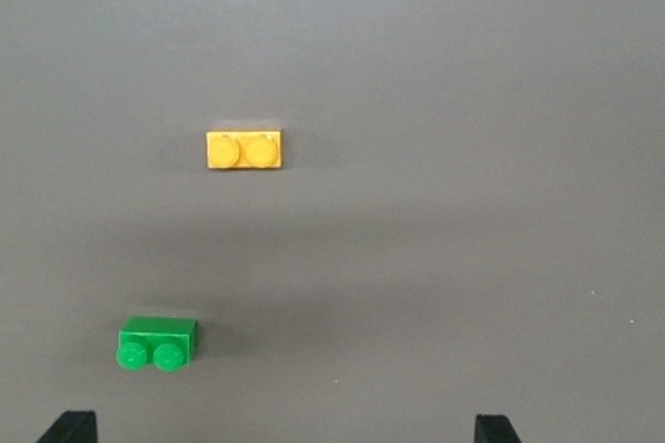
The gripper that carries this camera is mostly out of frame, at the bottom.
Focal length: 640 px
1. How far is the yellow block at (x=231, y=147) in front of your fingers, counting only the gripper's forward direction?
Around 14.9 in.
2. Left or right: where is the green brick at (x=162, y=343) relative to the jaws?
Left.
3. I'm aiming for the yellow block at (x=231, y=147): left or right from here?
Left.
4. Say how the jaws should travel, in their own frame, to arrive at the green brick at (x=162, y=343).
5.5 in left; 4.4 in down; 15.6 in forward.
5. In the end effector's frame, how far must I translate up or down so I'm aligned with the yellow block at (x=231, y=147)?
2.4 in up.
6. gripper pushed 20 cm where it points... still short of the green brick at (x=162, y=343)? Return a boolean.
True
